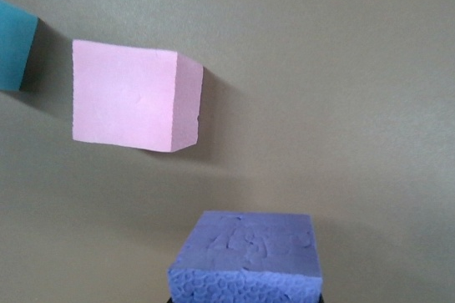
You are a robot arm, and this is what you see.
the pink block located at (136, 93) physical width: 8 centimeters.
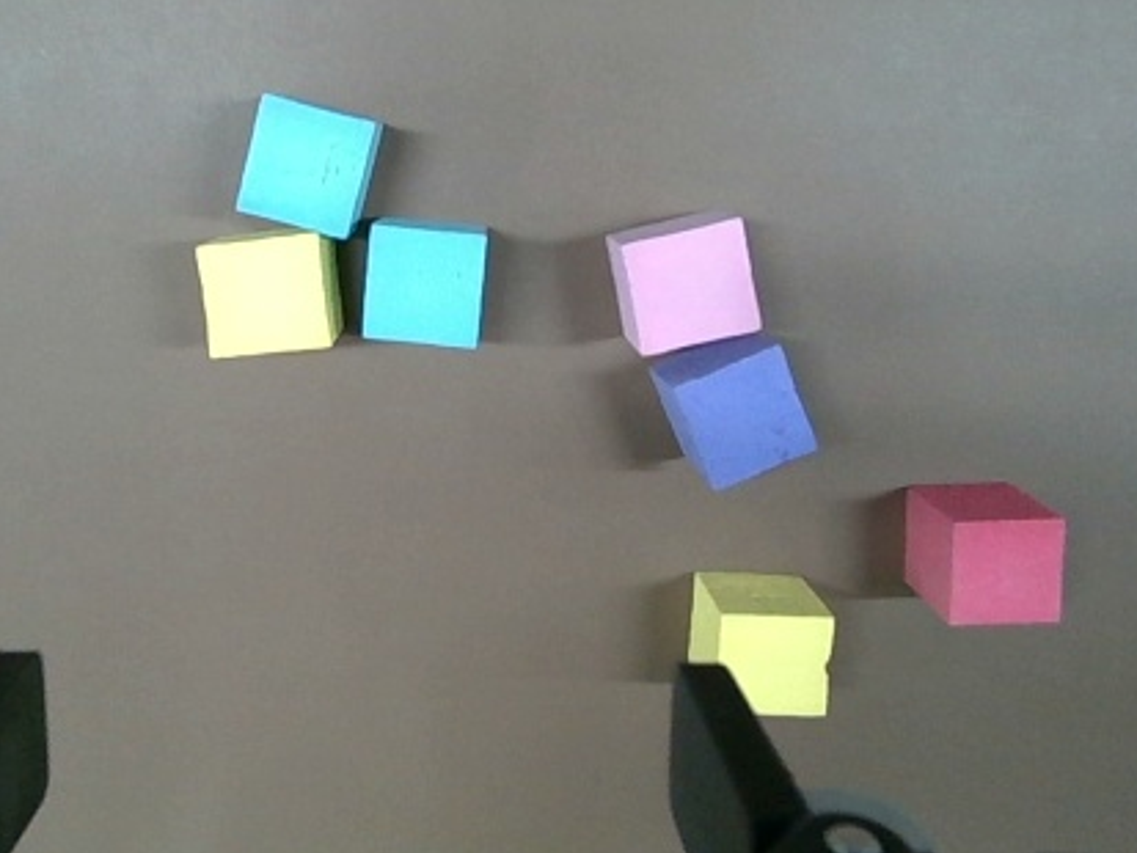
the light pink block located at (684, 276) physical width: 7 centimeters.
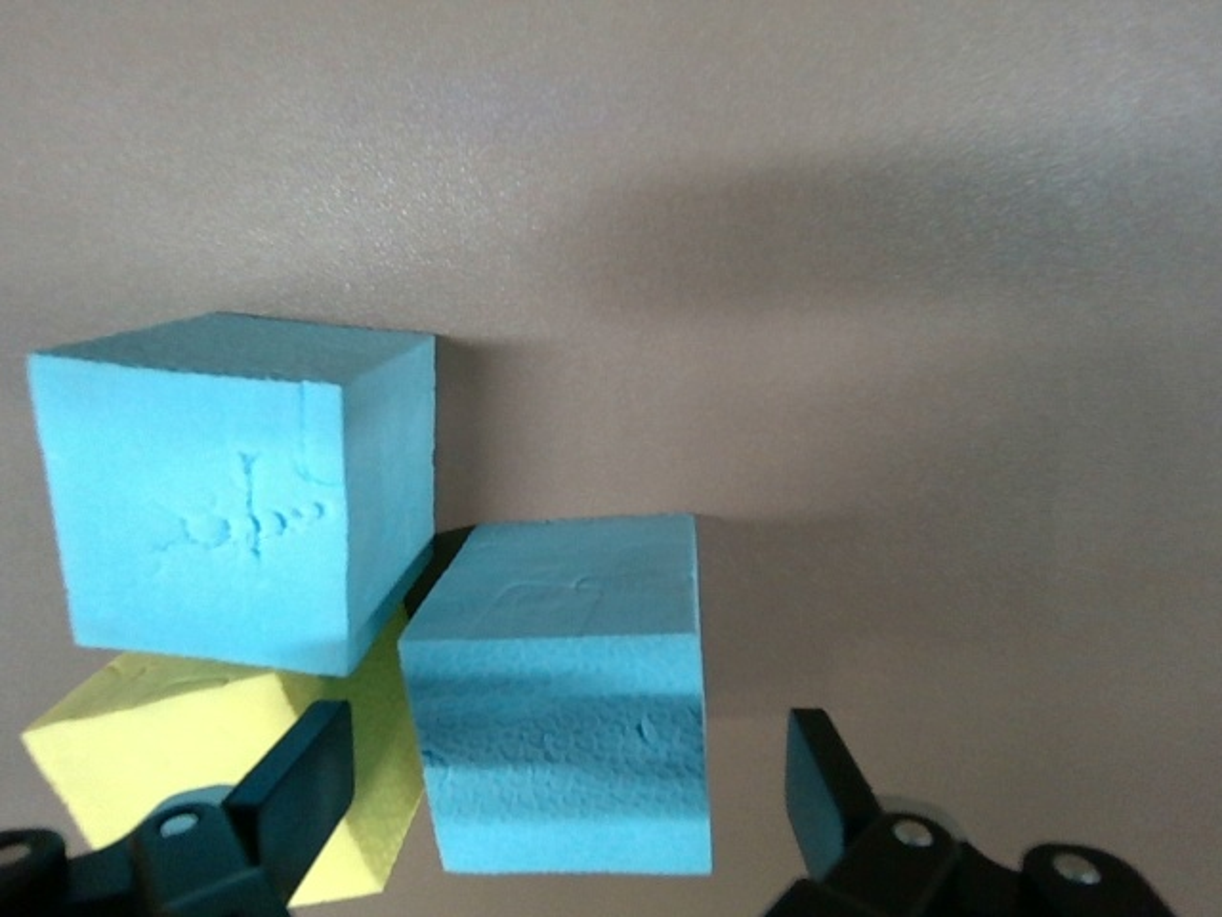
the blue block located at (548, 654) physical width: 6 centimeters.
